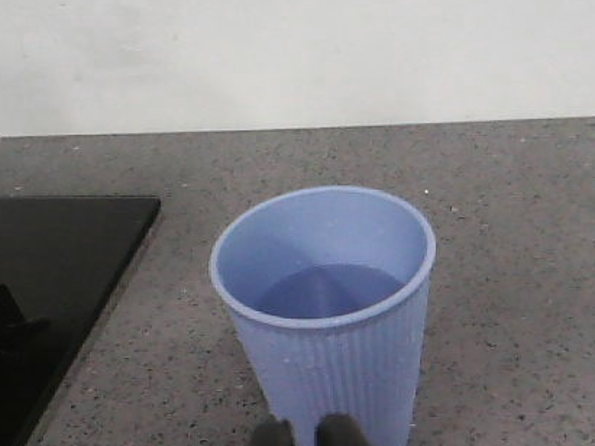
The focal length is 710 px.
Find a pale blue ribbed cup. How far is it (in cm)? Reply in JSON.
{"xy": [320, 272], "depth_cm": 30.6}
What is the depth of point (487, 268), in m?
0.402
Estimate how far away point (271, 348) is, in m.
0.246
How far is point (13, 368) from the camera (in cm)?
37.8
